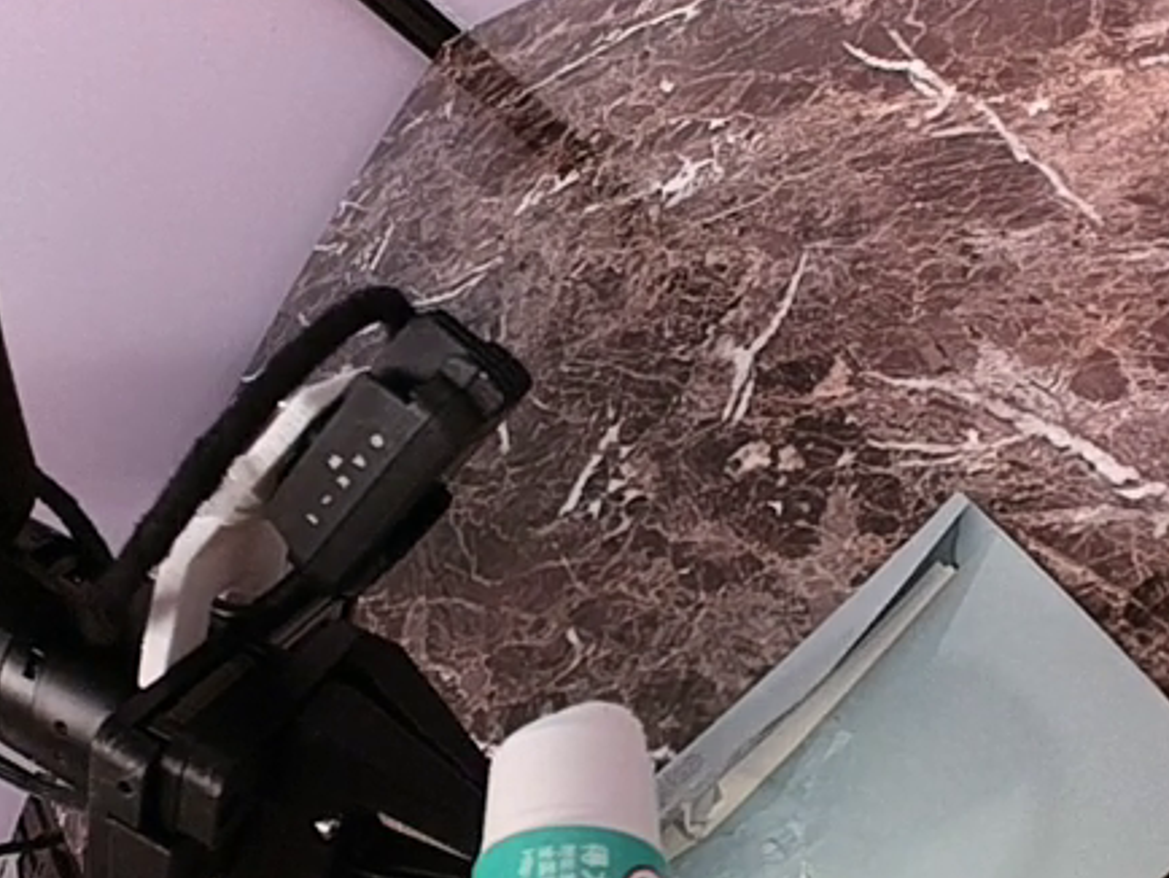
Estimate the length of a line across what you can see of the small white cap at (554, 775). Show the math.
Physical span ~ 2.0 cm
Edges: (491, 775), (653, 775)
Apparent span = 653 - 491 = 162 px
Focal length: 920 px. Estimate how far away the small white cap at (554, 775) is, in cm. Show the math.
Depth = focal length * physical span / apparent span = 920 * 2.0 / 162 = 11.4 cm
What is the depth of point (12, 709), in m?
0.19
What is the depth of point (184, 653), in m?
0.18
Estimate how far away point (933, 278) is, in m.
0.26
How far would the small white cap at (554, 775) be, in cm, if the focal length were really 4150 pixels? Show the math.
Depth = focal length * physical span / apparent span = 4150 * 2.0 / 162 = 51.2 cm
